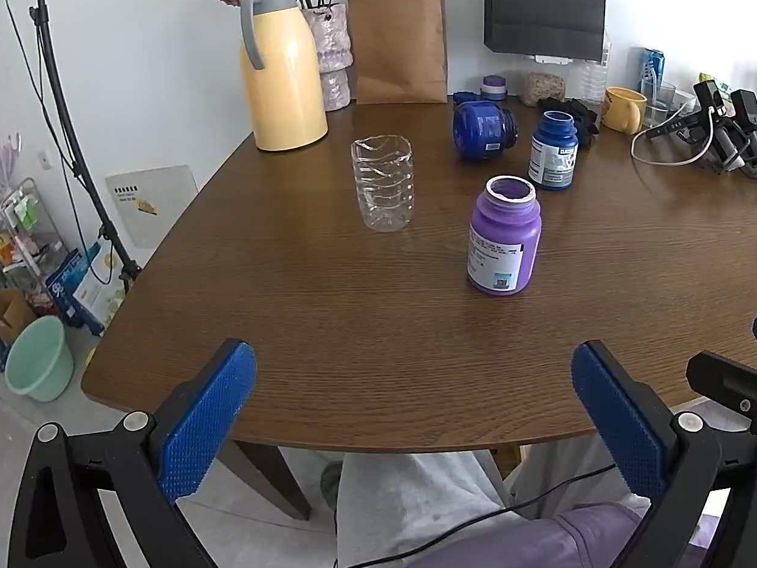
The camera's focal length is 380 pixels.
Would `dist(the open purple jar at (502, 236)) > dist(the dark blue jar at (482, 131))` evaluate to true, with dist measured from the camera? No
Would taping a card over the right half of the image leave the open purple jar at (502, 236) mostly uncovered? No
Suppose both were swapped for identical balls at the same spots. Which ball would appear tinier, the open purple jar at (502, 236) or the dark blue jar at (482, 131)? The dark blue jar
